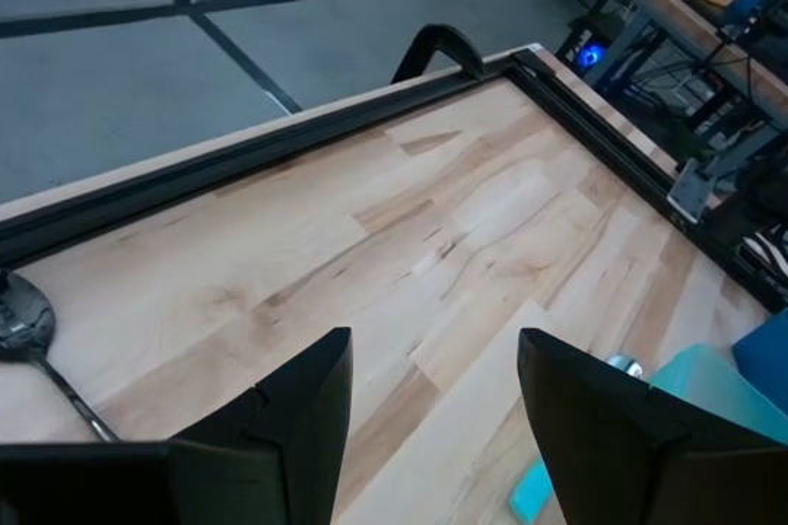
With respect to the gripper, is the silver spoon at [0, 312] located on the left or on the right? Answer: left
